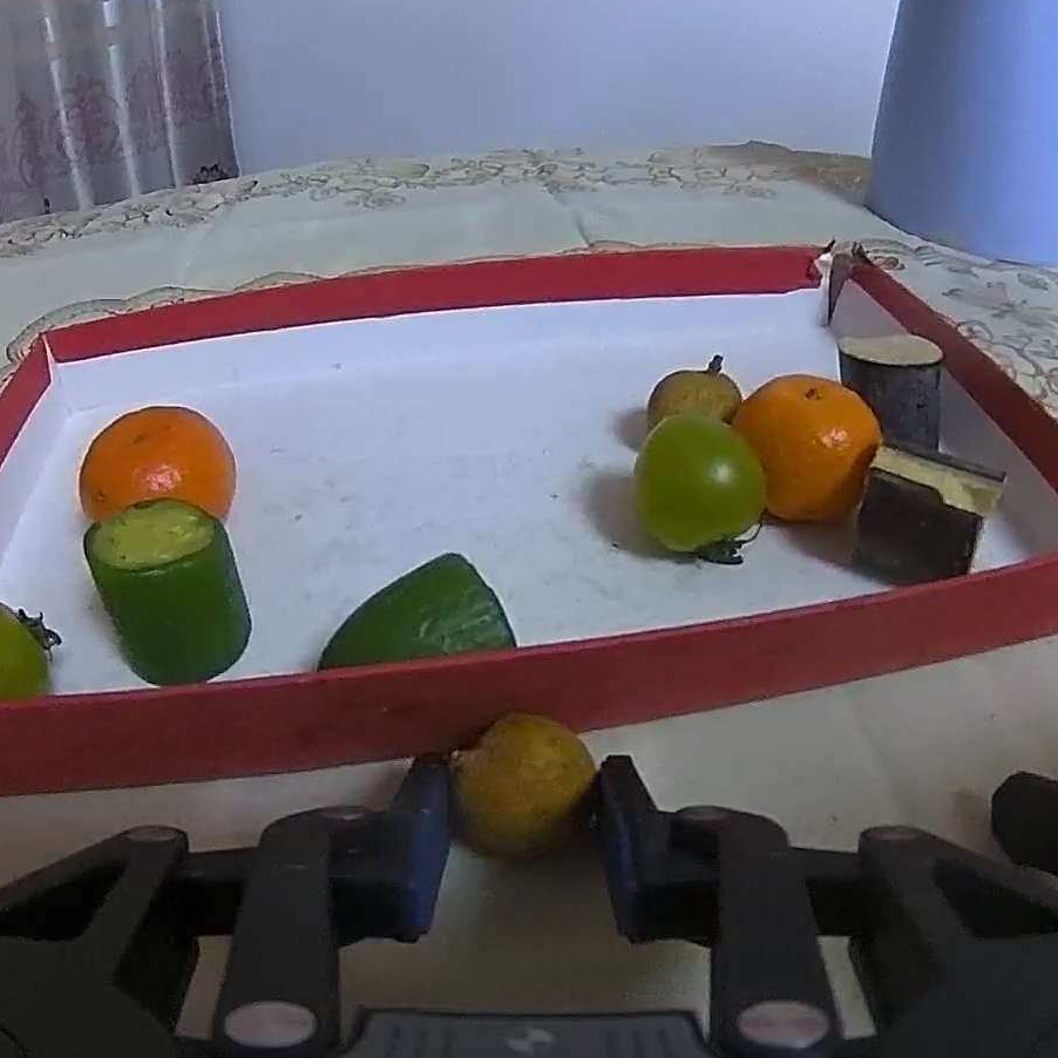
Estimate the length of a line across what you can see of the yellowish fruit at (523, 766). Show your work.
Real size ≈ 2.6 cm
Edges: (523, 714), (523, 860)
Apparent size = 860 − 714 = 146 px
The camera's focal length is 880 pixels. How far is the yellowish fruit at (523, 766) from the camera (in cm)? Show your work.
Depth = focal length × real size / apparent size = 880 × 2.6 / 146 = 15.7 cm
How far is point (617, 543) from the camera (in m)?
0.232
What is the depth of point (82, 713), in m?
0.147
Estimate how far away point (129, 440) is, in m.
0.211
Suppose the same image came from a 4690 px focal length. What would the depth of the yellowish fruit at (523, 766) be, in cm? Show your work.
Depth = focal length × real size / apparent size = 4690 × 2.6 / 146 = 83.5 cm
